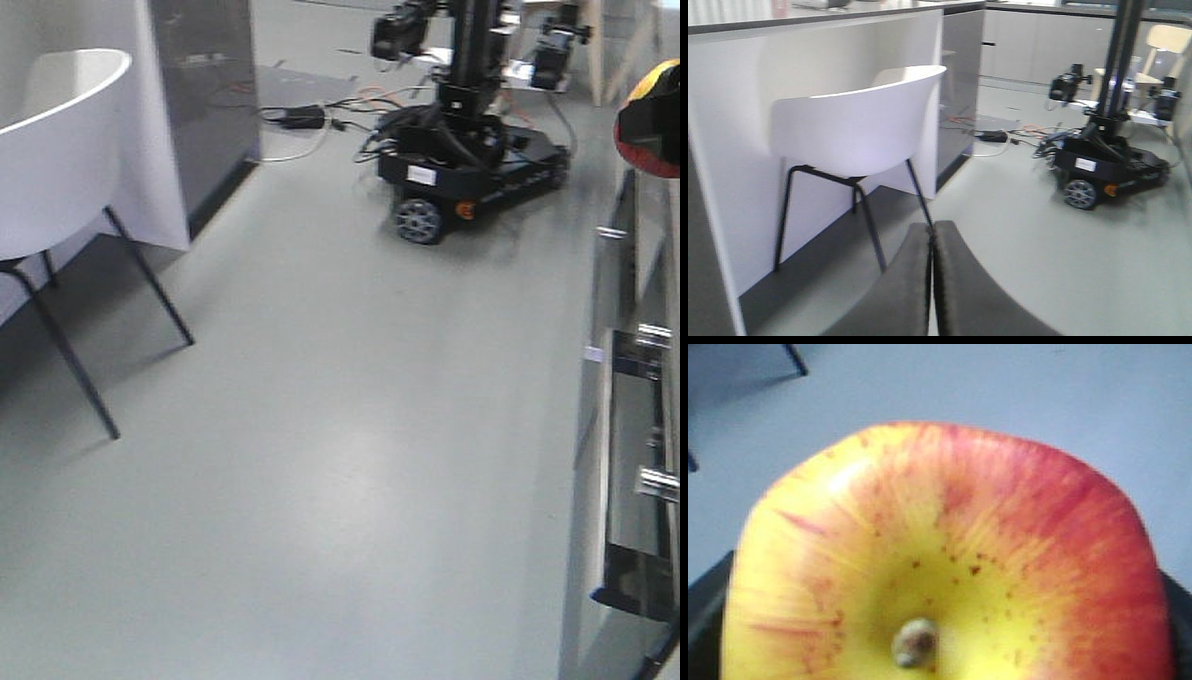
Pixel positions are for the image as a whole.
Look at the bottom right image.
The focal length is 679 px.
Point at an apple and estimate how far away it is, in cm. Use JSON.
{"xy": [944, 606], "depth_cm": 9.7}
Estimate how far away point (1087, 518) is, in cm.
9.7
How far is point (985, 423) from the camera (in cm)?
153.9
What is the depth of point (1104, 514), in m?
0.098
